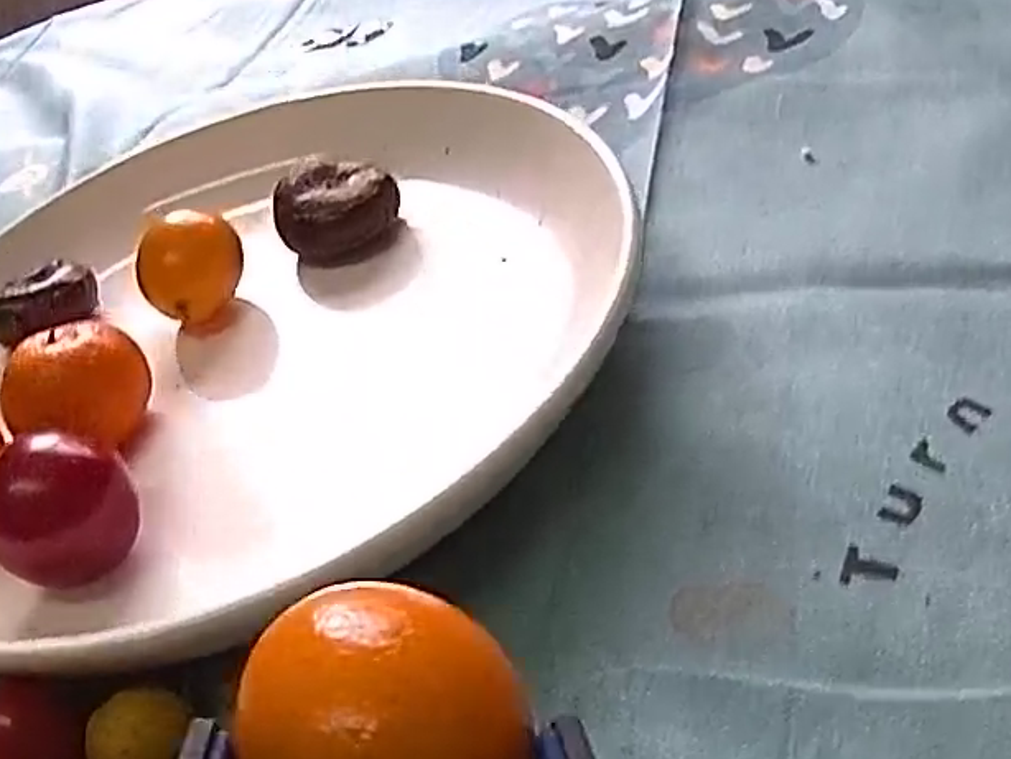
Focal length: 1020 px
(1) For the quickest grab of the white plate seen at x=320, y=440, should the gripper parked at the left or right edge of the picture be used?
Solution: left
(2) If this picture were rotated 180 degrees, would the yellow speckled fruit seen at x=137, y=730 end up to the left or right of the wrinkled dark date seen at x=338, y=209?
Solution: right
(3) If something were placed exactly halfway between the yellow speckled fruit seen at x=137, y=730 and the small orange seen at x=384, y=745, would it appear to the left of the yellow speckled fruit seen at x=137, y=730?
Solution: no
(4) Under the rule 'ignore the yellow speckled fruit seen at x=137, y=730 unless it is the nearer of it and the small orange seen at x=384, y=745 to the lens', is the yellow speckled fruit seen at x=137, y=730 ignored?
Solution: yes
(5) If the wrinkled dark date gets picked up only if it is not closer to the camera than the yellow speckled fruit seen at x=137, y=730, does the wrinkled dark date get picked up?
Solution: yes
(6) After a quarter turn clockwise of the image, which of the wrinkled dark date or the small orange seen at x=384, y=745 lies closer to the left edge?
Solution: the small orange
